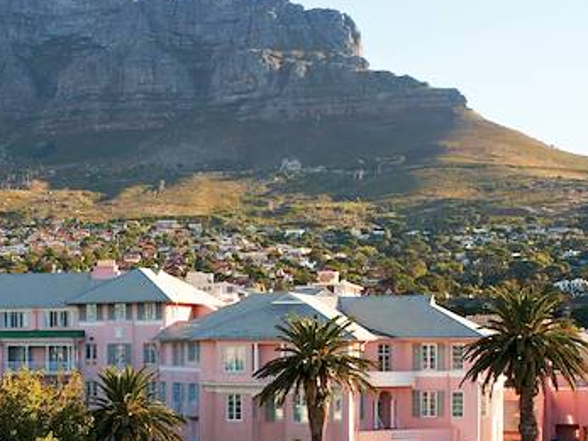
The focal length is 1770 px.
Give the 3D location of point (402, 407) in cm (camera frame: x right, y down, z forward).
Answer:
(436, 757, 7264)

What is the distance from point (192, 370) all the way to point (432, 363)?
32.6 ft

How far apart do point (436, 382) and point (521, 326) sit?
1057 cm

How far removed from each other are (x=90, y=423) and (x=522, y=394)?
590 inches

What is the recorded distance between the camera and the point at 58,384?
230 ft

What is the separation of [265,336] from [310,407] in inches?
295

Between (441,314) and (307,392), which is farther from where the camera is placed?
(441,314)

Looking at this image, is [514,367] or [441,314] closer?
[514,367]

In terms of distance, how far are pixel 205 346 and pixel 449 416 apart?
10.2m

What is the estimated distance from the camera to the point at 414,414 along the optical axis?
238 ft

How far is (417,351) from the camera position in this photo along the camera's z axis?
239 ft

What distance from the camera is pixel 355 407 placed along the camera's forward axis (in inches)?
2733

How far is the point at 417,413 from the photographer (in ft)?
238

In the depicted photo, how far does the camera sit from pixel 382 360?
7251 centimetres

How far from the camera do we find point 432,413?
72.2 meters

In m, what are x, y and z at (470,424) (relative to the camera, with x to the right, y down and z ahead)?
(6.97, 8.10, 71.59)

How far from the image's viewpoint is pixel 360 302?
75.9 meters

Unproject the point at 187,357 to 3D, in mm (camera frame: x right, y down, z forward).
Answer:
(-4504, 5753, 74944)

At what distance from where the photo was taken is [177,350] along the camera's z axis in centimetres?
7609

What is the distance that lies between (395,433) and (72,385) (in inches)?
538
